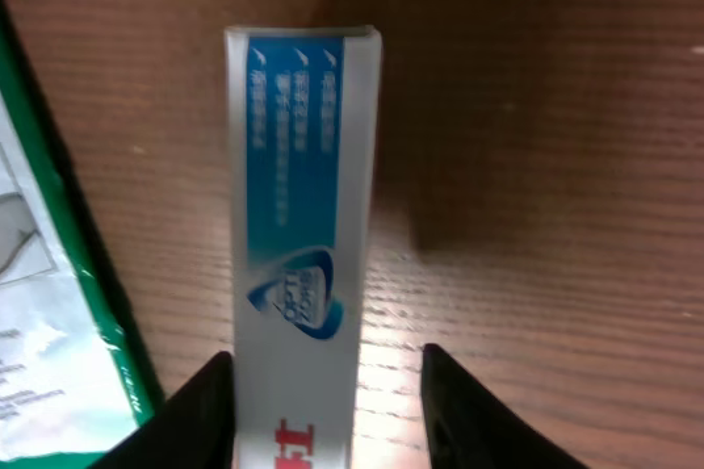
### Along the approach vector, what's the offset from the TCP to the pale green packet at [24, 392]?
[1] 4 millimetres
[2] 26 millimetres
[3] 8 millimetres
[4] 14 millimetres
[2] 26 millimetres

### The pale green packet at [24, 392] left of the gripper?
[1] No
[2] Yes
[2] Yes

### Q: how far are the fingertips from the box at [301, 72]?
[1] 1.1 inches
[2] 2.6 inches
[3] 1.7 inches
[2] 2.6 inches

